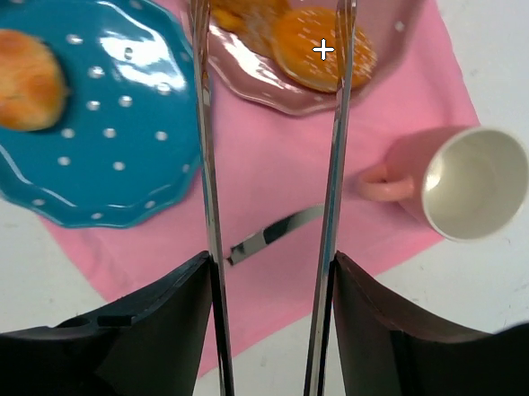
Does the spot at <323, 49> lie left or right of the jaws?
right
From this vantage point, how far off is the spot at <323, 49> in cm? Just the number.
24.9
